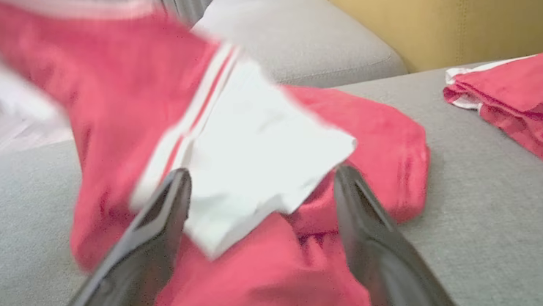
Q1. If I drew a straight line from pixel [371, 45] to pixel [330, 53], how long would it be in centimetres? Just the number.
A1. 8.6

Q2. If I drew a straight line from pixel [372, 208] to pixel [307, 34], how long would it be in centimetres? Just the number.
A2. 77.6

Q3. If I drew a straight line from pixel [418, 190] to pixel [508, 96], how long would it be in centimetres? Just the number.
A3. 12.9

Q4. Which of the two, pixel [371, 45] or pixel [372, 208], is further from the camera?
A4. pixel [371, 45]

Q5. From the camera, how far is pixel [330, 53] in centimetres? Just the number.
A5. 69.7

